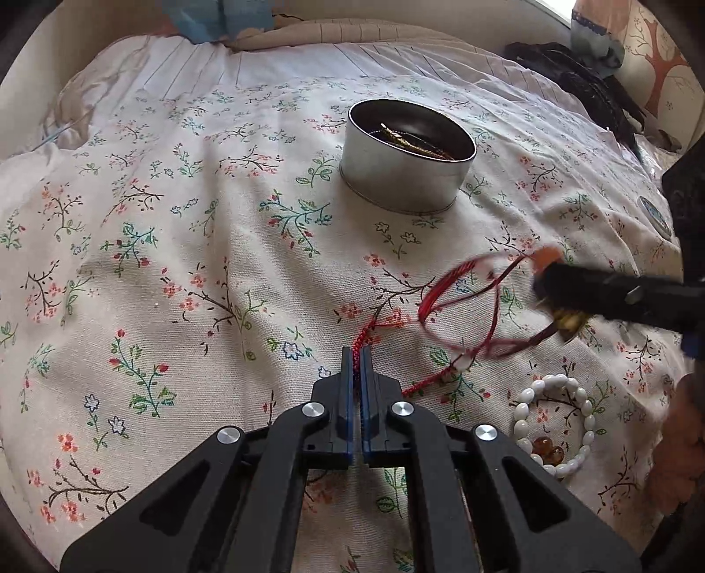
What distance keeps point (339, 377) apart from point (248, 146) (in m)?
0.213

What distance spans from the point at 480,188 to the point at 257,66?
528 millimetres

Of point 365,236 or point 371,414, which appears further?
point 365,236

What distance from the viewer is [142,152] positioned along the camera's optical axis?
0.750 feet

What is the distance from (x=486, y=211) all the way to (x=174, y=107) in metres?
0.470

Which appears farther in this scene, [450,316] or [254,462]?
[450,316]

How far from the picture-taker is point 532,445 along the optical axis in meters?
0.098

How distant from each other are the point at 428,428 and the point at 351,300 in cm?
7.9

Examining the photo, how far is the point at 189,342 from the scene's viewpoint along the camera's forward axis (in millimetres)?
122

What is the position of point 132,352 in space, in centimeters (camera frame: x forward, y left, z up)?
(10.9, 11.8, -3.6)

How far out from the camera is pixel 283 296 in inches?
5.22

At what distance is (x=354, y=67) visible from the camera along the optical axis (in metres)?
0.408

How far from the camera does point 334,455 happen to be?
6.3 cm

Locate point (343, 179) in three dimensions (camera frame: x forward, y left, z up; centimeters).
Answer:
(19.0, 0.5, 7.9)

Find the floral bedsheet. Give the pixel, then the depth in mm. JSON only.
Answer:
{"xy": [176, 265], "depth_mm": 145}

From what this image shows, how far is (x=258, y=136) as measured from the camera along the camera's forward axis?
0.709ft

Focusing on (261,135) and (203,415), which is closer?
(203,415)

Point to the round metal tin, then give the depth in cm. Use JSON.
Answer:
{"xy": [406, 176], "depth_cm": 16.0}

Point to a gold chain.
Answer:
(398,138)

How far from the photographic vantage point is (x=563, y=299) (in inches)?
3.11
